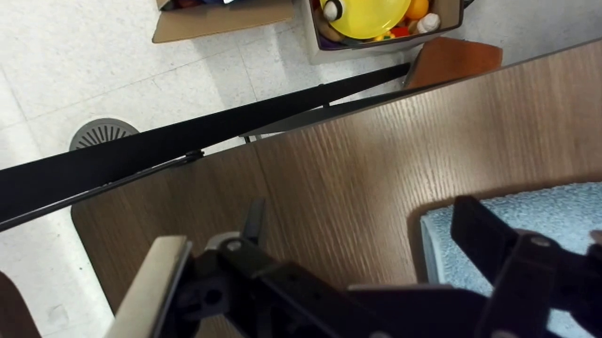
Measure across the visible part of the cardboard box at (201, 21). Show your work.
Actual span ≈ 24.5 cm
Edges: (157, 21), (277, 21)
Span in the image = 277 − 157 = 120 px
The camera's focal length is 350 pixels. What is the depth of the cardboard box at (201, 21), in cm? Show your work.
Depth = focal length × actual span / span in the image = 350 × 24.5 / 120 = 71.5 cm
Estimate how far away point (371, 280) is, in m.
0.26
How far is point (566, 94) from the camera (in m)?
0.24
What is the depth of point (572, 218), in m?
0.23
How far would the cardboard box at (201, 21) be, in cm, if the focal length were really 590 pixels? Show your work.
Depth = focal length × actual span / span in the image = 590 × 24.5 / 120 = 120.5 cm
